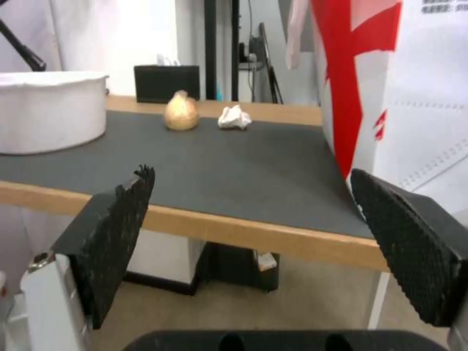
Q: how wide the tissue is? Report lengths in cm. Roughly is fine. Say it as you would aloud.
A: Five centimetres.
Q: Which of the tissue or the takeout bag located at (415, 97) is the shorter distance from the camera?
A: The takeout bag.
Q: What's the end-to-end length of the tissue? Report lengths in cm. Roughly is fine. Say it as you would aloud.
A: Seven centimetres.
Q: Give an estimate of the distance between the cream bag located at (181, 112) and the takeout bag located at (415, 97). Report lengths in cm. Roughly is fine. Say it as you would aloud.
A: Forty-three centimetres.
